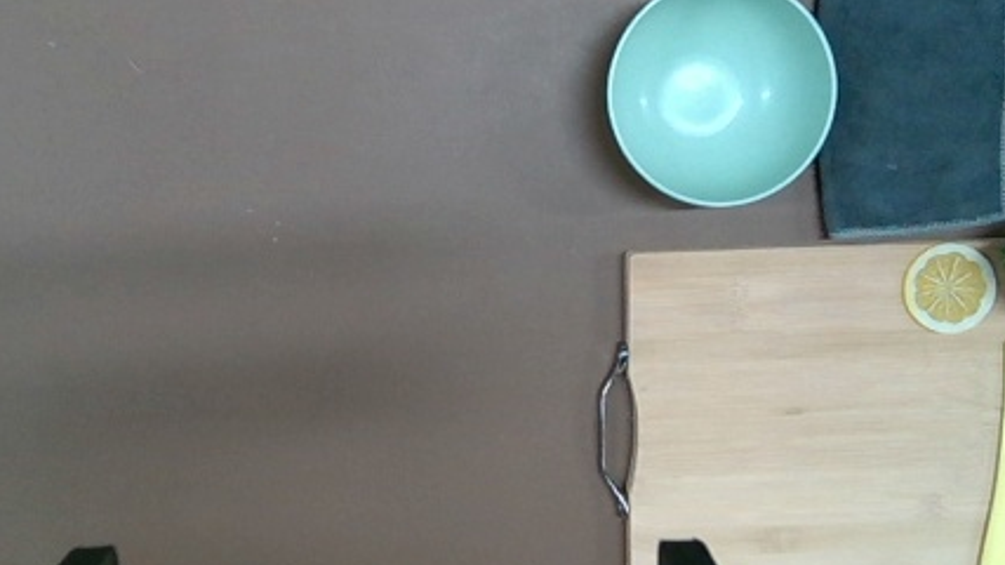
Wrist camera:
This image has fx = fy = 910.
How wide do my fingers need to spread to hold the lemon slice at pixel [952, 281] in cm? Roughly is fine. 6 centimetres
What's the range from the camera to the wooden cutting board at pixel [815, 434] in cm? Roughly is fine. 59 centimetres
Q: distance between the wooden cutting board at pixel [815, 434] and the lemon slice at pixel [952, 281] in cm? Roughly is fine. 13 centimetres
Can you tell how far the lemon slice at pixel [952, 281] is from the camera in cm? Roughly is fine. 57 centimetres
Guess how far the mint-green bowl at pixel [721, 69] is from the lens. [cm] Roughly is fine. 56 centimetres
